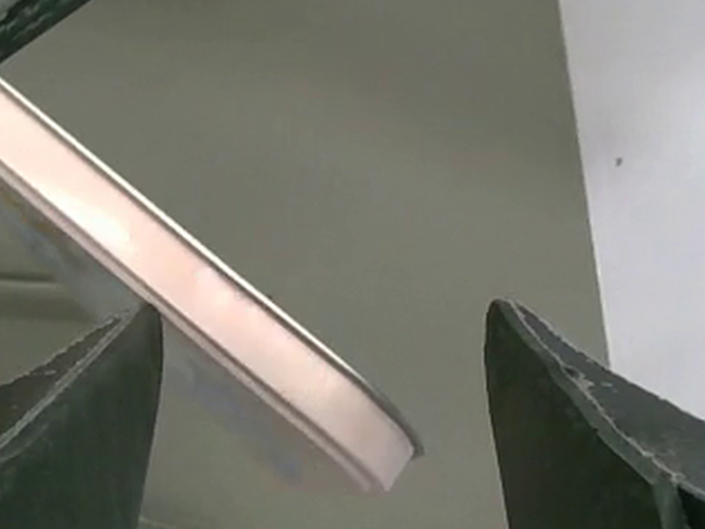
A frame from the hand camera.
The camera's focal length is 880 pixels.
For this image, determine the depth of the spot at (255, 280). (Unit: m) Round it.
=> 0.52 meters.
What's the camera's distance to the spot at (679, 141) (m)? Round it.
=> 0.72 meters.
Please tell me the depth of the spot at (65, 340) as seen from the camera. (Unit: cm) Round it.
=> 44 centimeters.
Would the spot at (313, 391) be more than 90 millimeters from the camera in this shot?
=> Yep.
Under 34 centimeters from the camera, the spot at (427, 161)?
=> Nope.
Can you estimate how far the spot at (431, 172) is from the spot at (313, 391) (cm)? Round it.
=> 52 centimeters.
